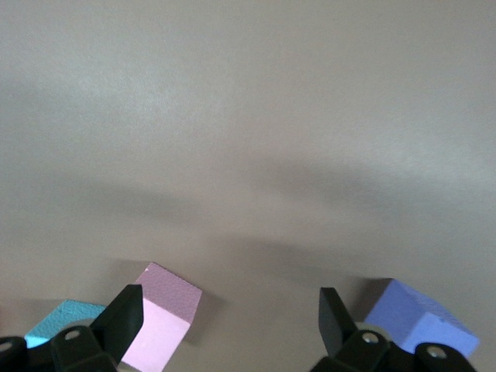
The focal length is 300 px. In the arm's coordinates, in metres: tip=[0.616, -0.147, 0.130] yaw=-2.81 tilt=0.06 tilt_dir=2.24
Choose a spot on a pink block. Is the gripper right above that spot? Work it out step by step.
Pink block: at (171, 300)
Where the gripper would land: (237, 231)
Gap right in the image ≈ -0.059 m
Gap up in the image ≈ -0.049 m
Image right, in the arm's axes = (cos(yaw), sin(yaw)) = (cos(-2.81), sin(-2.81)) = (-0.946, -0.326)
Image up, in the arm's axes = (-sin(yaw), cos(yaw)) = (0.326, -0.946)
Move = gap right × image right + gap up × image up = -0.059 × (-0.946, -0.326) + (-0.049) × (0.326, -0.946) = (0.040, 0.066) m
Goal = tip + move = (0.616, -0.147) + (0.040, 0.066) = (0.656, -0.081) m
Distance to move = √(0.040² + 0.066²) = 0.077 m
Lined up (within 0.02 m)? 0.077 ≥ 0.02, so no
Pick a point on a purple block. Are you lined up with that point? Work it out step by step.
Purple block: at (414, 319)
Where the gripper would land: (237, 231)
Gap right in the image ≈ 0.156 m
Gap up in the image ≈ -0.070 m
Image right, in the arm's axes = (cos(yaw), sin(yaw)) = (cos(-2.81), sin(-2.81)) = (-0.946, -0.326)
Image up, in the arm's axes = (-sin(yaw), cos(yaw)) = (0.326, -0.946)
Move = gap right × image right + gap up × image up = 0.156 × (-0.946, -0.326) + (-0.070) × (0.326, -0.946) = (-0.170, 0.015) m
Goal = tip + move = (0.616, -0.147) + (-0.170, 0.015) = (0.446, -0.132) m
Distance to move = √((-0.170)² + 0.015²) = 0.171 m
Lined up (within 0.02 m)? 0.171 ≥ 0.02, so no
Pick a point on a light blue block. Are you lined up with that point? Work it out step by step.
Light blue block: at (71, 311)
Where the gripper would land: (237, 231)
Gap right in the image ≈ -0.166 m
Gap up in the image ≈ -0.073 m
Image right, in the arm's axes = (cos(yaw), sin(yaw)) = (cos(-2.81), sin(-2.81)) = (-0.946, -0.326)
Image up, in the arm's axes = (-sin(yaw), cos(yaw)) = (0.326, -0.946)
Move = gap right × image right + gap up × image up = -0.166 × (-0.946, -0.326) + (-0.073) × (0.326, -0.946) = (0.133, 0.123) m
Goal = tip + move = (0.616, -0.147) + (0.133, 0.123) = (0.749, -0.024) m
Distance to move = √(0.133² + 0.123²) = 0.181 m
Lined up (within 0.02 m)? 0.181 ≥ 0.02, so no
